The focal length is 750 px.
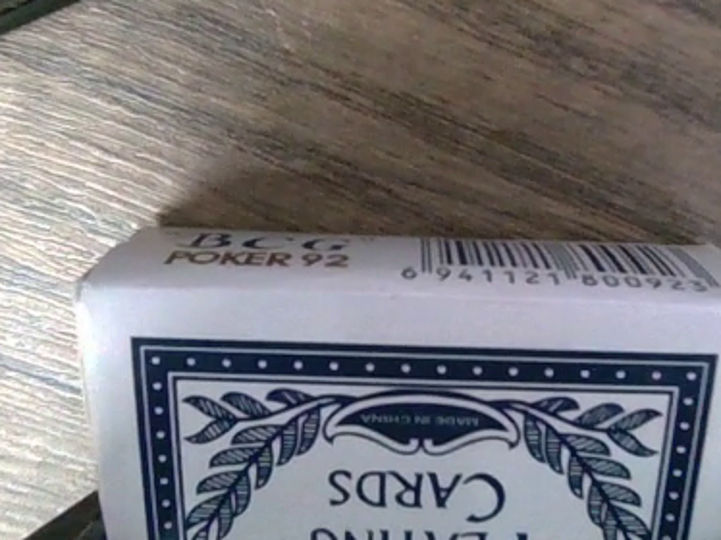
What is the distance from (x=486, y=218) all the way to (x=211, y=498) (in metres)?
0.042

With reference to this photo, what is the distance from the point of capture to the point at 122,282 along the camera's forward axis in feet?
0.228

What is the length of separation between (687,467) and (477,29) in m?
0.049

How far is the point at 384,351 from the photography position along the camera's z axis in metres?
0.069

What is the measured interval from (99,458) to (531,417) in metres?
0.042

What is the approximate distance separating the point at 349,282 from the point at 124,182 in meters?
0.033

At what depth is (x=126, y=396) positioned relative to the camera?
0.237 feet

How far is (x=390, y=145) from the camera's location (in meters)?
0.083

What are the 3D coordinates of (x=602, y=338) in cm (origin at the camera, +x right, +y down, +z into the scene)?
(2.2, 0.6, 6.8)

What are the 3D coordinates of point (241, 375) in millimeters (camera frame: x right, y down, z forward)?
(-11, 10, 71)

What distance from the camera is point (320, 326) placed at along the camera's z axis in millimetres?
69

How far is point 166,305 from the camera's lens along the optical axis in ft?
0.227

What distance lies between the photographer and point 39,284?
0.298 feet

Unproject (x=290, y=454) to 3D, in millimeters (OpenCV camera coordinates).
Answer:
(-7, 18, 73)

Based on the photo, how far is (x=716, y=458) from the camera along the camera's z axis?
0.231 feet

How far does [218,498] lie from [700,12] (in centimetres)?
7.0

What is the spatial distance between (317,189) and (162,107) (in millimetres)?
19

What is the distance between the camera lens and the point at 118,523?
0.254 feet
